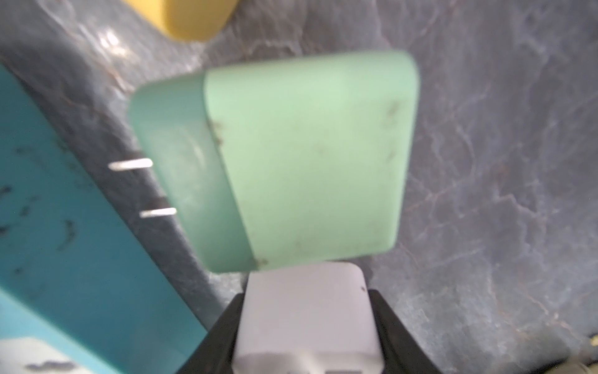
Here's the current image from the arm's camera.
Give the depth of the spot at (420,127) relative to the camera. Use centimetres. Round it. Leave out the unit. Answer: 6
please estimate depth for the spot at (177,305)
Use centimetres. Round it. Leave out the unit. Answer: 10
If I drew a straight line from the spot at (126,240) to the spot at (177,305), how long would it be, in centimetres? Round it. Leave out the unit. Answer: 4
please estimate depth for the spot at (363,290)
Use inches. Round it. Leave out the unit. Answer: 3
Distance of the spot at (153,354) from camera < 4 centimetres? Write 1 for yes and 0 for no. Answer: 0
